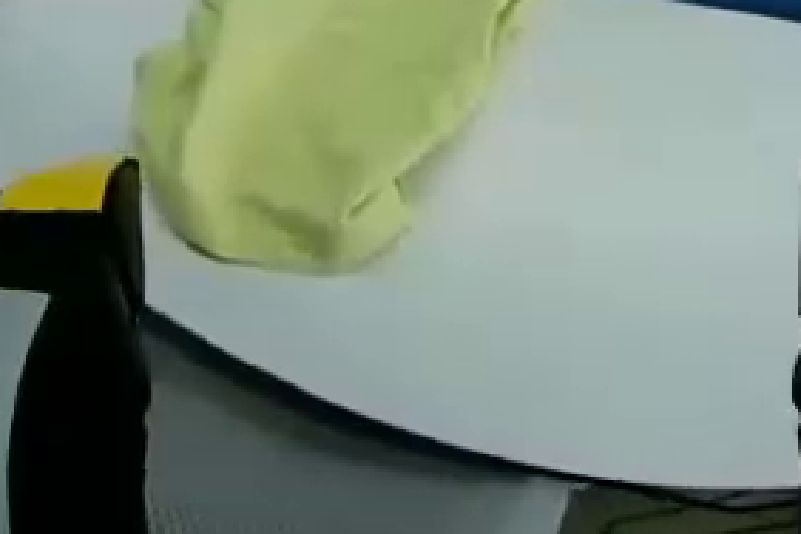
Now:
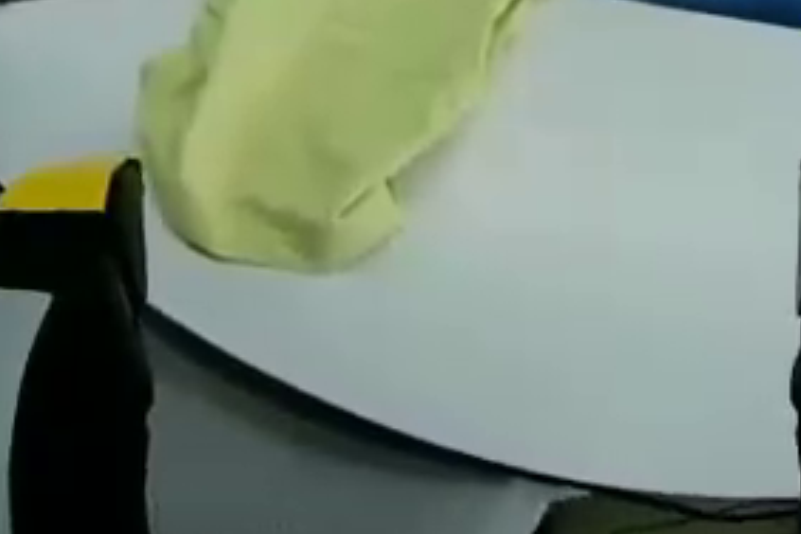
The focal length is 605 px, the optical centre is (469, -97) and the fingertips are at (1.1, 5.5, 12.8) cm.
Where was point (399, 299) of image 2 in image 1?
[406, 299]
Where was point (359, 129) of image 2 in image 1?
[364, 125]
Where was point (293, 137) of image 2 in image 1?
[297, 134]
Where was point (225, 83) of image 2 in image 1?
[224, 78]
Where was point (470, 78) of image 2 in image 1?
[474, 71]
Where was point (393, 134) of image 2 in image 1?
[400, 131]
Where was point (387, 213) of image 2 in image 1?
[395, 213]
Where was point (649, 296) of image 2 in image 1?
[656, 294]
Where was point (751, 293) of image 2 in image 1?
[753, 288]
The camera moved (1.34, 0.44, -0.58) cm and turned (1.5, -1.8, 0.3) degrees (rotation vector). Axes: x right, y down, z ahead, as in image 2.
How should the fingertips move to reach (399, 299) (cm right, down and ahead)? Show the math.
Same point in image 1: (406, 299)
Lens distortion: too large to triangulate
Depth by eye ≈ 24.9 cm
Right of the camera ≈ -3.4 cm
Down from the camera ≈ 19.4 cm
Offset = (right, down, depth) − fingertips = (-3.4, 19.4, 24.9) − (1.1, 5.5, 12.8) = (-4.5, 13.9, 12.1) cm
Between the fingers? no
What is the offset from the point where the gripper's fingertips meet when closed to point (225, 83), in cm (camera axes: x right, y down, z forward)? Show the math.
Same point in image 1: (224, 78)
Lens distortion: significant, but it mostly cancels in the depth
With the camera's turn undone = (224, 78) rotated by (-1.5, 1.8, -0.3) degrees = (245, 94)
Disparity in x = 245 − 225 = 20 px
Pixels from centre = 245 − 469 = -224 px
Depth = (focal length × move right − pixels from centre × move ahead) ÷ disparity = (605 × 1.34 − (-224) × (-0.58)) ÷ 20 = (810.7 − 129.92) ÷ 20 = 680.78 ÷ 20 = 34.0 cm
Right of the camera ≈ -15.0 cm
Down from the camera ≈ 11.1 cm
Offset = (right, down, depth) − fingertips = (-15.0, 11.1, 34.0) − (1.1, 5.5, 12.8) = (-16.1, 5.6, 21.2) cm
Between the fingers? no
